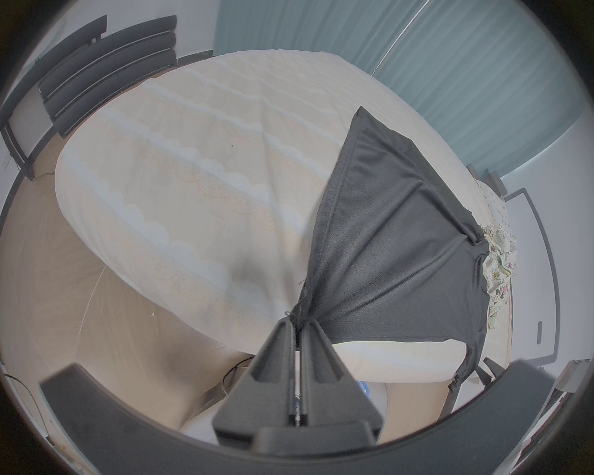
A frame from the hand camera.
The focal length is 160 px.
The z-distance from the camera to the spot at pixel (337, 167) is 18.7 centimetres.
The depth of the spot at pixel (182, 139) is 13.3 centimetres.
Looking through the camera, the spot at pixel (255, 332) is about 11.4 centimetres away.
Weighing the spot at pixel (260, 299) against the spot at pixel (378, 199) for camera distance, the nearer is the spot at pixel (260, 299).
